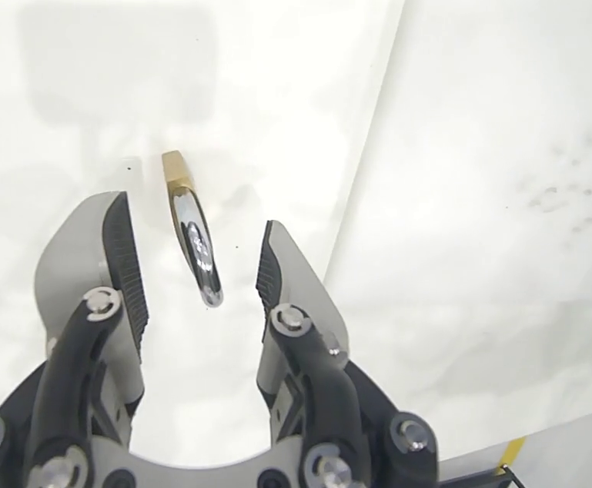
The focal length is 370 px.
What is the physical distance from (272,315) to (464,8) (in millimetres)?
148

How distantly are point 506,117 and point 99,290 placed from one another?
0.19m

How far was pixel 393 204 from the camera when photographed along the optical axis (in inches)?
7.69

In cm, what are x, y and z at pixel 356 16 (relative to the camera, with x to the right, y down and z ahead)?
(2.3, -8.6, 14.4)

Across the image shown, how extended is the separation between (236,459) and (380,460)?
23.6 cm

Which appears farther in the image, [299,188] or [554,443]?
[554,443]

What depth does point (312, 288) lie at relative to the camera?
0.11 m

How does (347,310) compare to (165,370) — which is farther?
(347,310)

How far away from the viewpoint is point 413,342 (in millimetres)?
261

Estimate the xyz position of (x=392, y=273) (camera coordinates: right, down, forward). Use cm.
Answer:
(5.2, 1.6, 22.1)

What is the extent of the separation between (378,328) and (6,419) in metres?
0.21

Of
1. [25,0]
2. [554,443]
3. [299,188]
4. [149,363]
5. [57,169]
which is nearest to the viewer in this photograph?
[25,0]

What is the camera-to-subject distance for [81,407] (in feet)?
0.21

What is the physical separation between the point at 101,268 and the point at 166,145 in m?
0.07

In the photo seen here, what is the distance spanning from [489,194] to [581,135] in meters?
0.06

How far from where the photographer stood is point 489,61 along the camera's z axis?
0.568ft

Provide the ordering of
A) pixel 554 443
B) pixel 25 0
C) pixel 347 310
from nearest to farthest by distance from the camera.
pixel 25 0
pixel 347 310
pixel 554 443

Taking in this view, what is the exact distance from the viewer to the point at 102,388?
0.07 m

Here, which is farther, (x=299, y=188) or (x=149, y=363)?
(x=149, y=363)

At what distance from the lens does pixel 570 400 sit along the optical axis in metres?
0.40

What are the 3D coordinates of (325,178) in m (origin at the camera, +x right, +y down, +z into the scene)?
(0.013, -0.030, 0.175)

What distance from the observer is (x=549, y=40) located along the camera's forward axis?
179mm

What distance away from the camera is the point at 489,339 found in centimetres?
28.7
